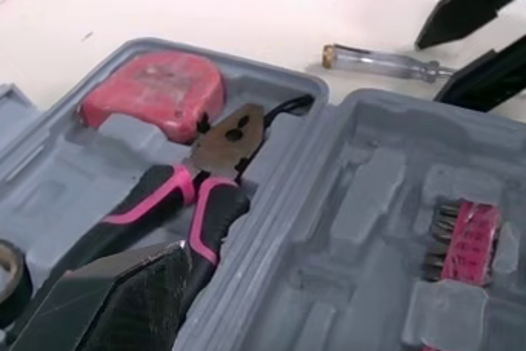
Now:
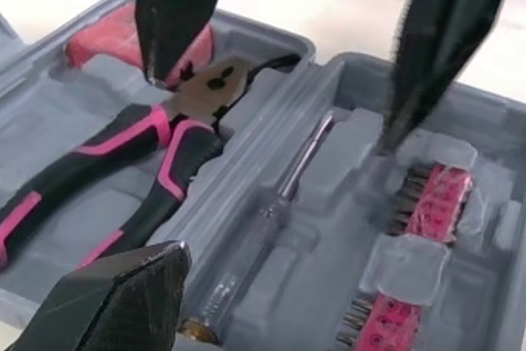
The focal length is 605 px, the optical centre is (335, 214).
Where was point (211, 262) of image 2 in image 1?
[254, 327]
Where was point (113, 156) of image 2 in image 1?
[141, 222]
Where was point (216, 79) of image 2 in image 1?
[233, 129]
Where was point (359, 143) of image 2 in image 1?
[383, 186]
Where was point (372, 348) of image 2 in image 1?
out of view
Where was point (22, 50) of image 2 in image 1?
[37, 117]
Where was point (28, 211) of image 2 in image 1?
hidden
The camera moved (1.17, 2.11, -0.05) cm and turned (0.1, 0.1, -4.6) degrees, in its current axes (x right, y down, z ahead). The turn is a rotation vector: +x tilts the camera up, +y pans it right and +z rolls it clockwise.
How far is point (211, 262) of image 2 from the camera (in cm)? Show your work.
In image 1: (254, 327)
Lens distortion: small
Without the rotation = (254, 327) rotated by (-0.1, -0.1, 4.6) degrees = (244, 321)
Shift in y = 321 − 262 = 59 px
Pixels from centre = 321 − 214 = 107 px
Depth = (focal length × move down − pixels from centre × move ahead) / shift = (605 × 2.11 − 107 × (-0.05)) / 59 = (1276.55 − (-5.35)) / 59 = 1281.9 / 59 = 21.7 cm
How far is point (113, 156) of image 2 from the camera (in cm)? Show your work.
In image 1: (141, 222)
Lens distortion: small
Without the rotation = (141, 222) rotated by (-0.1, -0.1, 4.6) degrees = (140, 207)
Shift in y = 207 − 156 = 51 px
Pixels from centre = 207 − 214 = -7 px
Depth = (focal length × move down − pixels from centre × move ahead) / shift = (605 × 2.11 − (-7) × (-0.05)) / 51 = (1276.55 − 0.35) / 51 = 1276.2 / 51 = 25.0 cm
